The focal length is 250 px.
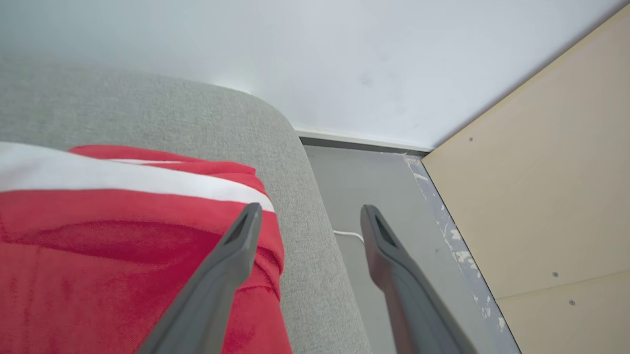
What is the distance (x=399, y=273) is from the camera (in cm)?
7.3

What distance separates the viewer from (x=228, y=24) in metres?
0.416

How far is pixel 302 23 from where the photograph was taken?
1.438ft

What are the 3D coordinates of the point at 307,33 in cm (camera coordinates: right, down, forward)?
(-1.5, -26.4, 45.7)

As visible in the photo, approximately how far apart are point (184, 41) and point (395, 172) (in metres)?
0.826

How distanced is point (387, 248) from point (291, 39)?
1.572ft

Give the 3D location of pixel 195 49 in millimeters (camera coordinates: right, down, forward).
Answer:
(-213, -228, 441)

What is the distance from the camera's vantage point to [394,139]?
942mm

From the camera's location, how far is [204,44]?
17.27 inches

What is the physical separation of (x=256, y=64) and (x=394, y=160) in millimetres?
745

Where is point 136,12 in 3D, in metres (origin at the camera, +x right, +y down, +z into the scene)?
(-0.267, -0.247, 0.361)

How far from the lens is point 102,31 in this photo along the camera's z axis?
1.216 feet

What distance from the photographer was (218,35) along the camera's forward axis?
1.405 feet

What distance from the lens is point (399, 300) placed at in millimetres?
69

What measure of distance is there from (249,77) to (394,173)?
683 mm

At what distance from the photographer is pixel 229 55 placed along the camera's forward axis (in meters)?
0.468

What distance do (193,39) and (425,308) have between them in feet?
1.667

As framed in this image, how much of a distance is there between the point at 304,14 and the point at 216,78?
0.708ft
